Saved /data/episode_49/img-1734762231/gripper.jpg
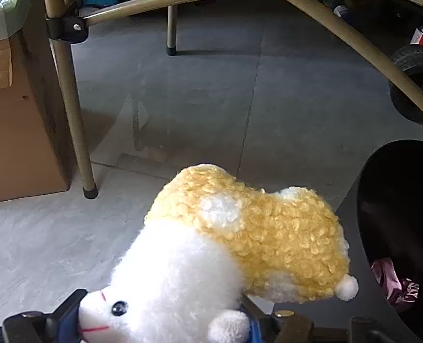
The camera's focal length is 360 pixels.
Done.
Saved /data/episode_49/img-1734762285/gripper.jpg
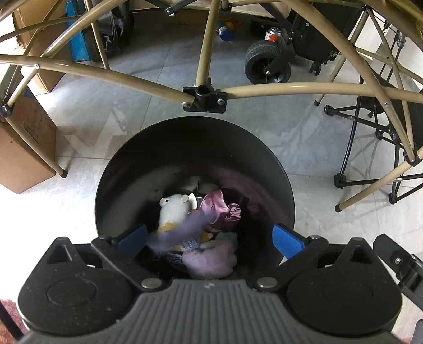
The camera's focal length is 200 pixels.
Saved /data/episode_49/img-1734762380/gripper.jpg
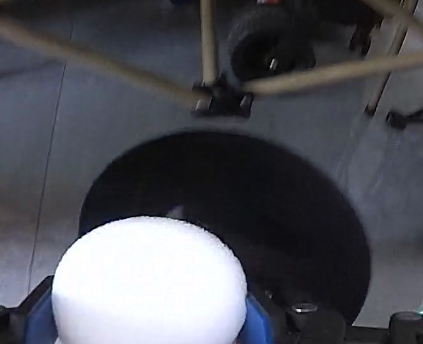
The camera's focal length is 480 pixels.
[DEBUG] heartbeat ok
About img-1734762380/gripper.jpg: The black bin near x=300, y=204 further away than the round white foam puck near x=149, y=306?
yes
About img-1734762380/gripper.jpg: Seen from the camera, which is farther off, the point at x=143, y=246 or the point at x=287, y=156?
the point at x=287, y=156
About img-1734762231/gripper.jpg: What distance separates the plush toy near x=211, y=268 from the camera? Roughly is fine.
about 134 millimeters
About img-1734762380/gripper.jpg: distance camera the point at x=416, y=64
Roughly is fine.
about 381 millimeters
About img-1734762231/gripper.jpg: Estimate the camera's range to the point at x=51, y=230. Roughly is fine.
about 519 millimeters
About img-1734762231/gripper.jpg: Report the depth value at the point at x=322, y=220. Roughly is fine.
about 160 millimeters
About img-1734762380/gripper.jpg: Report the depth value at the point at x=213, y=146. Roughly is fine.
about 425 millimeters
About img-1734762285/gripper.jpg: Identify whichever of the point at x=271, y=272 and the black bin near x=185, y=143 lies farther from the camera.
the black bin near x=185, y=143
